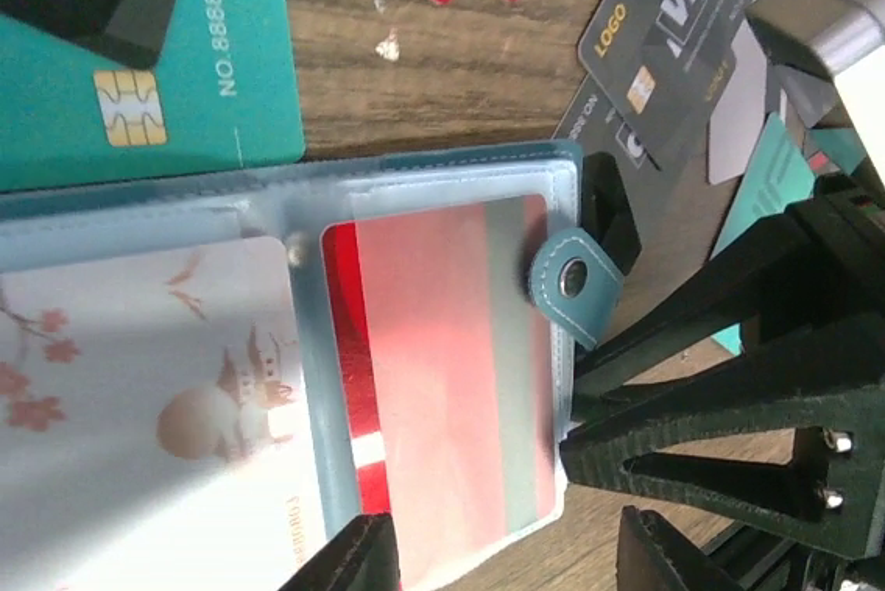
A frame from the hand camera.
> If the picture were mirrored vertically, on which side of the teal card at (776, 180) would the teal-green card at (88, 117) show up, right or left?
left
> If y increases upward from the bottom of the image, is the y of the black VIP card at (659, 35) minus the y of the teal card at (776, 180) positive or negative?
positive
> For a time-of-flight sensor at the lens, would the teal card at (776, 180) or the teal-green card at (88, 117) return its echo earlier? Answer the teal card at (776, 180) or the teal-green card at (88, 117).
the teal-green card
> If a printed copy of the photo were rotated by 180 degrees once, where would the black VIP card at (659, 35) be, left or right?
left
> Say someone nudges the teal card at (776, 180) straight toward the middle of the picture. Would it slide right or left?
left
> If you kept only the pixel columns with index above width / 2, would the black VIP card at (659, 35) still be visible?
yes
